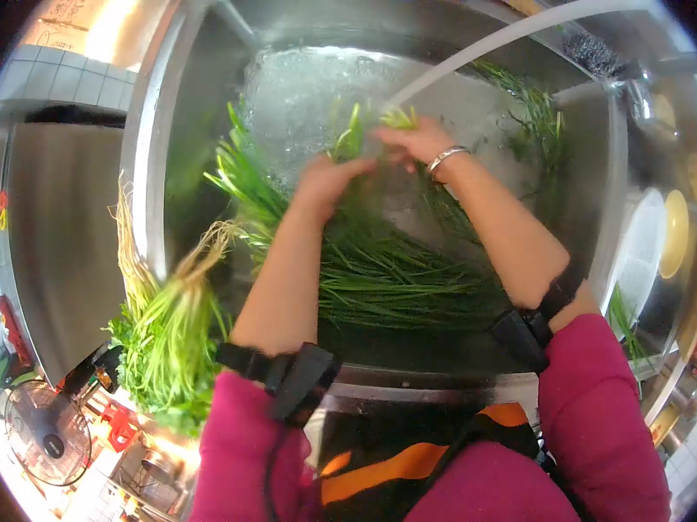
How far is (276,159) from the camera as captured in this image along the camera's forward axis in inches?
12.59

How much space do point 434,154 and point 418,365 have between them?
25.5cm

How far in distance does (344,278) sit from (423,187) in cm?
16.0

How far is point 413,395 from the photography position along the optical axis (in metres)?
0.275

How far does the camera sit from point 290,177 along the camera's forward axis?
1.064 ft

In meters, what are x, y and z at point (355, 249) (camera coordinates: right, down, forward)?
(0.008, -0.014, 0.334)

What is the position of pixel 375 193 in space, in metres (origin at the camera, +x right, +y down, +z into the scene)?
(0.034, -0.087, 0.335)

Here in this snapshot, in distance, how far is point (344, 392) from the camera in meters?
0.276

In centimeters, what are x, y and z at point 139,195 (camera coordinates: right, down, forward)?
(-23.4, -7.8, 22.4)

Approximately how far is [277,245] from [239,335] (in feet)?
0.314

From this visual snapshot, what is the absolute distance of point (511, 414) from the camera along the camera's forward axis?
209mm

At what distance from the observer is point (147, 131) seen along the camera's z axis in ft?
0.671

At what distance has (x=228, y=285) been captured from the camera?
0.398m

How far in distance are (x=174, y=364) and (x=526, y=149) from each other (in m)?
0.546

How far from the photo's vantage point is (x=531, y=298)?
211mm

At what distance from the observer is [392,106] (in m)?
0.294

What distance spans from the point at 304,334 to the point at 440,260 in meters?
0.201
